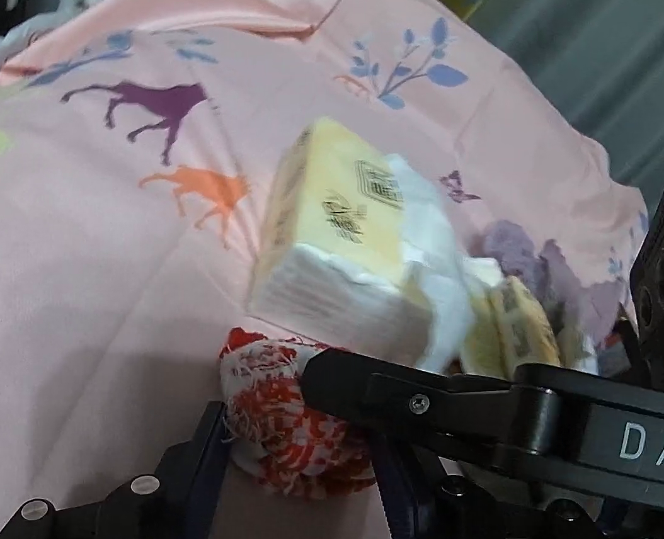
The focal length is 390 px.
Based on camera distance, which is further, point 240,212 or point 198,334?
point 240,212

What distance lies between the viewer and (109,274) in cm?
13.3

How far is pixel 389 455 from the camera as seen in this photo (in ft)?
0.286

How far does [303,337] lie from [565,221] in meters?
0.615

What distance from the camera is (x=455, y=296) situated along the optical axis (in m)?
0.147

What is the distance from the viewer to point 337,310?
0.525ft

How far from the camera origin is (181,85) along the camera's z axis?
22.0cm

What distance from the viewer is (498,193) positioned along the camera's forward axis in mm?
559

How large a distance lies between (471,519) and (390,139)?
406 millimetres

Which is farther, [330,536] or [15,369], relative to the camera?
[330,536]

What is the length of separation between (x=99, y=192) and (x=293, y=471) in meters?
0.142

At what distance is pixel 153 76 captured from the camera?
226 mm

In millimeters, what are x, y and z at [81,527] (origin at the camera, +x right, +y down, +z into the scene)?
(-51, 52, 54)

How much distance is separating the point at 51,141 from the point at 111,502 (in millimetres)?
174

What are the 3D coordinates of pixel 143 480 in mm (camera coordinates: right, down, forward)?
(-40, 45, 67)

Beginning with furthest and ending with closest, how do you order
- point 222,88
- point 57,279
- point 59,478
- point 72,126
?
1. point 222,88
2. point 72,126
3. point 57,279
4. point 59,478

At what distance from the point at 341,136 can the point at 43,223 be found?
15.8cm

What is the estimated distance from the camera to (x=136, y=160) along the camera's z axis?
0.176 m

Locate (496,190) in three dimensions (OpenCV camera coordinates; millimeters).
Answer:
(255, -126, 559)

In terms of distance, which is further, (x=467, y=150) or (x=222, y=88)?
(x=467, y=150)

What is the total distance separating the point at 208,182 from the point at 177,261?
0.194ft

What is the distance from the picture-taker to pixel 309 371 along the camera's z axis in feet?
0.342

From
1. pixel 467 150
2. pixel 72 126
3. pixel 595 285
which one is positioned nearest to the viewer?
pixel 72 126
